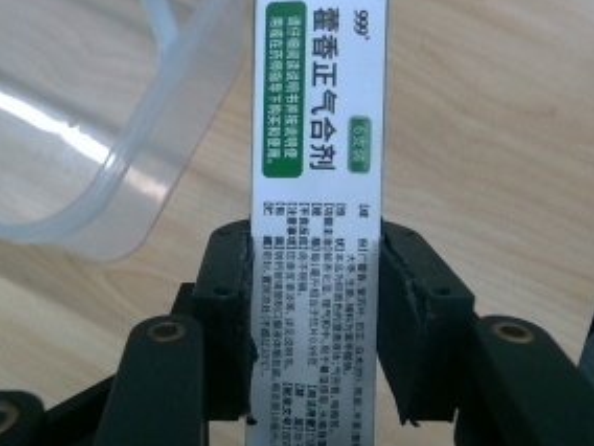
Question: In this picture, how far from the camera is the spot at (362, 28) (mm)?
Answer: 97 millimetres

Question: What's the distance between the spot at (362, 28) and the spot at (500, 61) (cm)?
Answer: 25.9 centimetres

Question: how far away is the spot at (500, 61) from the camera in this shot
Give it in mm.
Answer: 314 millimetres

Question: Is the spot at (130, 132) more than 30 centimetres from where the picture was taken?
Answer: no

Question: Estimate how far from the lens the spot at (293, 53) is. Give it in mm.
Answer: 97 millimetres

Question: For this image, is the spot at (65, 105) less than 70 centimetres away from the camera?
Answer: yes

